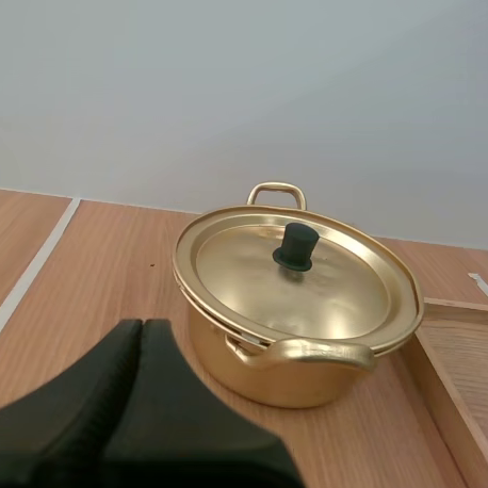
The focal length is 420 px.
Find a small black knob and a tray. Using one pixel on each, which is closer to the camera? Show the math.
Small black knob: pixel (299, 241), depth ≈ 27.1 cm
Tray: pixel (462, 357), depth ≈ 31.9 cm
Comparison: 27.1 < 31.9
Closer to the camera: small black knob
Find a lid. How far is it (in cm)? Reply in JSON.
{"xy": [280, 273], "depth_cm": 27.3}
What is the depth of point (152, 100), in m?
0.431
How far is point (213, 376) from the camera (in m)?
0.281
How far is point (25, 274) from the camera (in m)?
0.365
